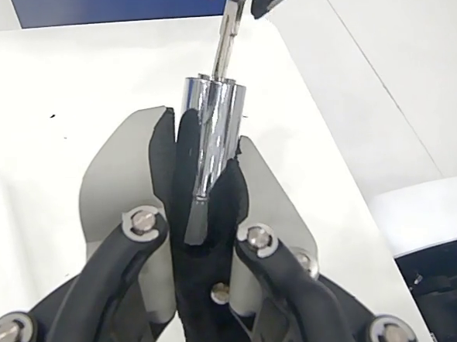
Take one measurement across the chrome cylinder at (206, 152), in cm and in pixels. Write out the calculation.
Physical span ≈ 5.0 cm
Edges: (195, 244), (216, 80)
Span in pixels = √((216 - 195)² + (244 - 80)²) = 165 px
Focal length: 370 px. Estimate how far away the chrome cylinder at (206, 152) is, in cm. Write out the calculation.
Depth = focal length · physical span / span in pixels = 370 · 5.0 / 165 = 11.2 cm
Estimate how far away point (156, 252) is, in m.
0.084
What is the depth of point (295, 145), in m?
0.477
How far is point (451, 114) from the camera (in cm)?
139.3
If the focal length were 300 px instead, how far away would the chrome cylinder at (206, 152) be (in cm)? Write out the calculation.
Depth = focal length · physical span / span in pixels = 300 · 5.0 / 165 = 9.1 cm
